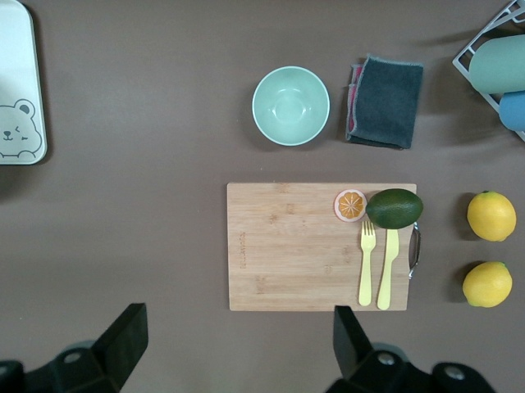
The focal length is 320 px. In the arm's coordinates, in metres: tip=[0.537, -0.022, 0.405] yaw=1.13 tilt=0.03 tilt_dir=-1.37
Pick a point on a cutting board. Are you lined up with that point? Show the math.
Cutting board: pixel (294, 255)
Where the gripper would land: (260, 202)
Gap right in the image ≈ 0.058 m
Gap up in the image ≈ -0.098 m
Image right, in the arm's axes = (cos(yaw), sin(yaw)) = (cos(1.13), sin(1.13)) = (0.427, 0.904)
Image up, in the arm's axes = (-sin(yaw), cos(yaw)) = (-0.904, 0.427)
Move = gap right × image right + gap up × image up = 0.058 × (0.427, 0.904) + (-0.098) × (-0.904, 0.427) = (0.113, 0.011) m
Goal = tip + move = (0.537, -0.022) + (0.113, 0.011) = (0.650, -0.011) m
Distance to move = √(0.113² + 0.011²) = 0.114 m
Lined up (within 0.02 m)? 0.114 ≥ 0.02, so no
